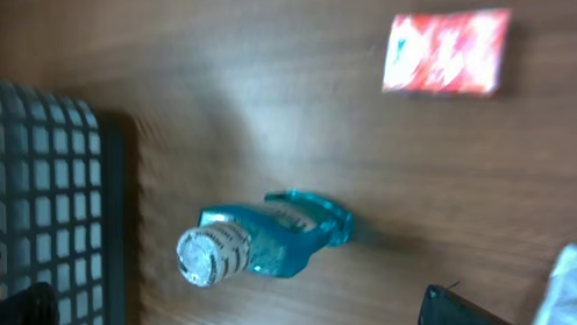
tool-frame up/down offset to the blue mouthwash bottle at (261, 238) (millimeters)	down by 61
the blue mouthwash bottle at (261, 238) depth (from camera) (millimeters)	222
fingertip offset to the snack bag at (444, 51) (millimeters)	right by 143 / up by 33 / forward by 200
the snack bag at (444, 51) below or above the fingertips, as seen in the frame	above
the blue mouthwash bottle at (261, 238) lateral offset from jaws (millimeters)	right by 13
